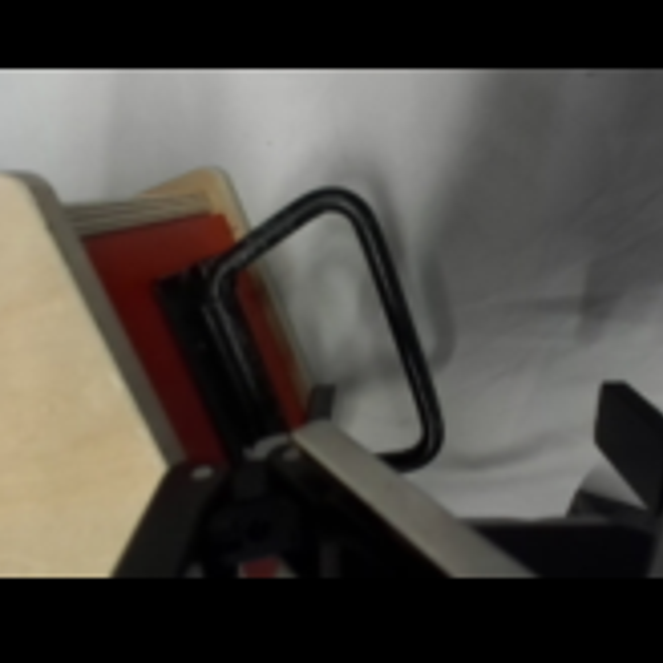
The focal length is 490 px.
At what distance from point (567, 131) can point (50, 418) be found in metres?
0.189

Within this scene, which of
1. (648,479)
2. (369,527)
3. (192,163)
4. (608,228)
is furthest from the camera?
(192,163)

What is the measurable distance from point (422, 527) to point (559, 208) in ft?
0.492

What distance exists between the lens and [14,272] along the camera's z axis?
0.382ft

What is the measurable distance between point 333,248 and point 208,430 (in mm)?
92

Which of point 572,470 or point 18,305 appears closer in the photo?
point 18,305

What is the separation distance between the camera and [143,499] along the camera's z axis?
0.417 ft

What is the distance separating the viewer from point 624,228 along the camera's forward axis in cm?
17.9

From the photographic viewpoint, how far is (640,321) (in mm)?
188

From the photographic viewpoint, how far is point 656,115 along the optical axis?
0.543 feet

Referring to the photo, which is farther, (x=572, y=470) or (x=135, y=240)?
(x=572, y=470)

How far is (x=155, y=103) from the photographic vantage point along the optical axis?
20.4 cm

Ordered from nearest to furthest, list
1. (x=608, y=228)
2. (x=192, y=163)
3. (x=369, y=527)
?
1. (x=369, y=527)
2. (x=608, y=228)
3. (x=192, y=163)

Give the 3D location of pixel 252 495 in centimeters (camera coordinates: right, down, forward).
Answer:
(-1.6, 3.4, 10.3)

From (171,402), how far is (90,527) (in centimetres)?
3.7

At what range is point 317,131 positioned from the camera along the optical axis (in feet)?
0.634

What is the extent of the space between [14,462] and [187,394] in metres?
0.045

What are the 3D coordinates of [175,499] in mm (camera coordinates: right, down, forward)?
(-29, 32, 96)

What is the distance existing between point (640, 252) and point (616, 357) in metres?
0.044

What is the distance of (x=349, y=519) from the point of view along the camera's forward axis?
90 mm

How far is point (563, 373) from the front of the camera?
20.2 cm

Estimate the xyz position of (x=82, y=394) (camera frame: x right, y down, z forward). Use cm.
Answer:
(-5.9, 1.5, 12.2)

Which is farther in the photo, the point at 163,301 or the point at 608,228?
the point at 608,228
